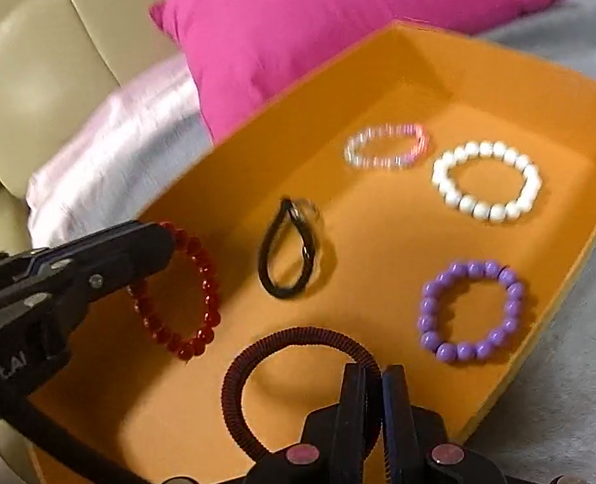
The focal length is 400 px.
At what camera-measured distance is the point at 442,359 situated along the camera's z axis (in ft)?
0.558

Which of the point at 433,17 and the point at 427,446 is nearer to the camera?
the point at 427,446

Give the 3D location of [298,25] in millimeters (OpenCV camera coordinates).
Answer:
(-5, -166, 278)

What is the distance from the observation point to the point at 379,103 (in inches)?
11.81

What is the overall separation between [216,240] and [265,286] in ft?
0.194

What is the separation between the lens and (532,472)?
5.08 inches

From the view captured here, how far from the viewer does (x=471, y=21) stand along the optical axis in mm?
301

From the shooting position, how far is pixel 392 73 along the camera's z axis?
0.294 m

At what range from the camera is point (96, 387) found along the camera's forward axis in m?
0.227

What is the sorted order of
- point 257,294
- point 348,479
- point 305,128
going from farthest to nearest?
point 305,128, point 257,294, point 348,479

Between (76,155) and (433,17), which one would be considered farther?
(76,155)

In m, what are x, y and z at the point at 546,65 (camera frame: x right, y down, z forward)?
(0.147, -0.113, 0.196)

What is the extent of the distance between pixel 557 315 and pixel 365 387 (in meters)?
0.129

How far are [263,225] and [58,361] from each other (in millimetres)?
185

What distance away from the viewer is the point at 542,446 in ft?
0.439

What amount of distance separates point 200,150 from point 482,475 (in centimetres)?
32.4

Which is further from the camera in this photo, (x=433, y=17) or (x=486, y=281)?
(x=433, y=17)

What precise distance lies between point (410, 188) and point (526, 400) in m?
0.141

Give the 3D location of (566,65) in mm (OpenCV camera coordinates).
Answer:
(253, -181, 302)

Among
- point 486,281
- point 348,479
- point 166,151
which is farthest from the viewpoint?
point 166,151

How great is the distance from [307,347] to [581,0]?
48.5cm

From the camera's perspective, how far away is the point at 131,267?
0.447 ft

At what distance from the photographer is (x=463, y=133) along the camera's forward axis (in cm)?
25.6
